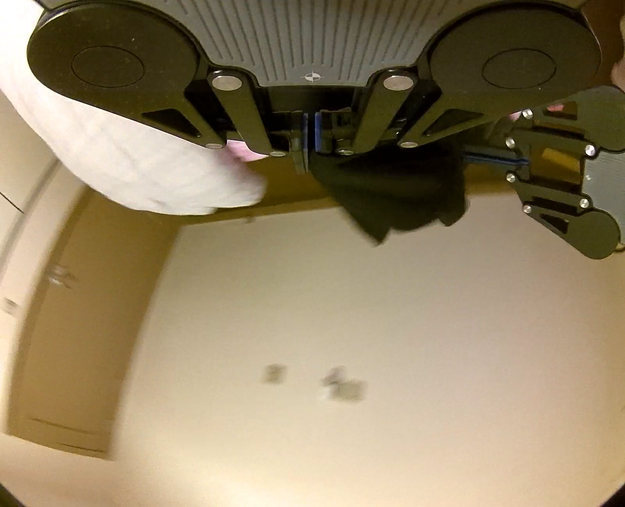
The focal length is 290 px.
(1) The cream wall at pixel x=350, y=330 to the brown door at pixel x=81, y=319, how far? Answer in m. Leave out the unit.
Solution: 1.59
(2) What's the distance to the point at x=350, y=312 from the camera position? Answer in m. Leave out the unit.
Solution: 1.26
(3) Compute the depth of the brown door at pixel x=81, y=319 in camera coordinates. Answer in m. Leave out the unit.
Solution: 1.30
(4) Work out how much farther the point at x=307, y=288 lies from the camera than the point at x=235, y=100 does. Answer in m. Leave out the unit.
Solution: 1.35
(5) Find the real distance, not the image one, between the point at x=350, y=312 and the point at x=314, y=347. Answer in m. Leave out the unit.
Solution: 0.22
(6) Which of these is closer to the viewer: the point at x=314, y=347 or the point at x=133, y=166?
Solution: point at x=133, y=166
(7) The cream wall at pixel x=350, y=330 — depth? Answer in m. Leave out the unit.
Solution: 1.21
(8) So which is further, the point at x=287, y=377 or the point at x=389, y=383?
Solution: point at x=287, y=377
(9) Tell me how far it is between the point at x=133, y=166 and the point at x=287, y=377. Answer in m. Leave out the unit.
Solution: 1.06
